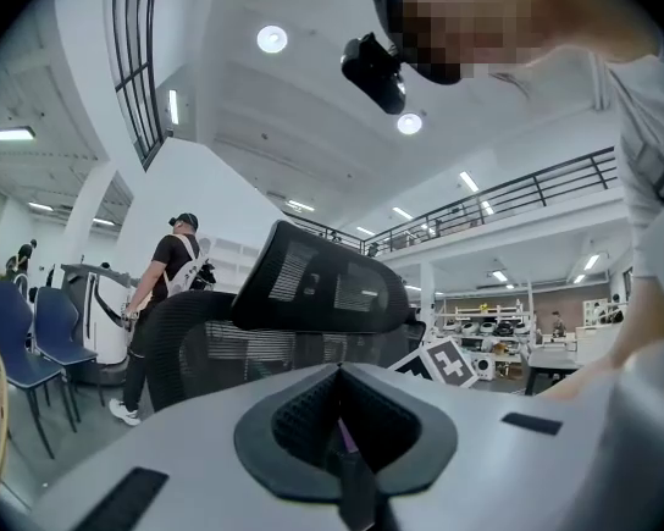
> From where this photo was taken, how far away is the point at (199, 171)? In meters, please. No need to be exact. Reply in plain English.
Close to 2.5 m.
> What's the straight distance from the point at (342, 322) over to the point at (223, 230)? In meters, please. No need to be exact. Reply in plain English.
Approximately 2.9 m.
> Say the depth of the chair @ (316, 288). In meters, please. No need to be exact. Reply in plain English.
I'd say 0.3 m.
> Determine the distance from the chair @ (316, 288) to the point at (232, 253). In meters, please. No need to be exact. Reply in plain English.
Straight line: 2.7 m.
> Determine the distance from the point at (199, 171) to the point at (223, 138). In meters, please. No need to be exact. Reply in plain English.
I'd say 3.7 m.
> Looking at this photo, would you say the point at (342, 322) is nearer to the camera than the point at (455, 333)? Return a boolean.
True
